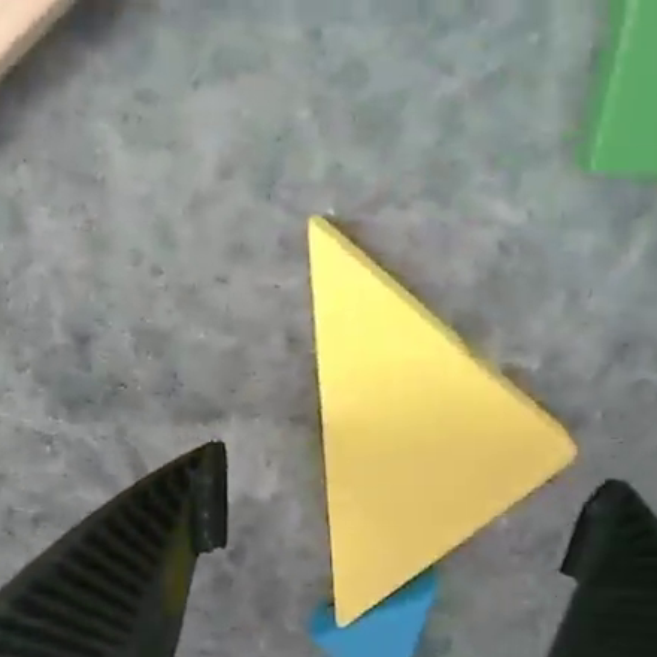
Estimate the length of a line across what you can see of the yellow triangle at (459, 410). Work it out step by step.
Physical size ~ 4.5 cm
Edges: (321, 421), (538, 404)
Size in the image = sqrt((538 - 321)**2 + (421 - 404)**2) = 218 px
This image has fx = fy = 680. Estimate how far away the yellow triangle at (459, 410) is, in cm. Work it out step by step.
Distance = focal length * physical size / size in the image = 680 * 4.5 / 218 = 14.0 cm
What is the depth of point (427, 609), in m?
0.176
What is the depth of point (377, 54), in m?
0.118
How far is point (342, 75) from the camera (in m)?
0.120
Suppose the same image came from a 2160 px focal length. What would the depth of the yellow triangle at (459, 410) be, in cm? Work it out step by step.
Distance = focal length * physical size / size in the image = 2160 * 4.5 / 218 = 44.6 cm
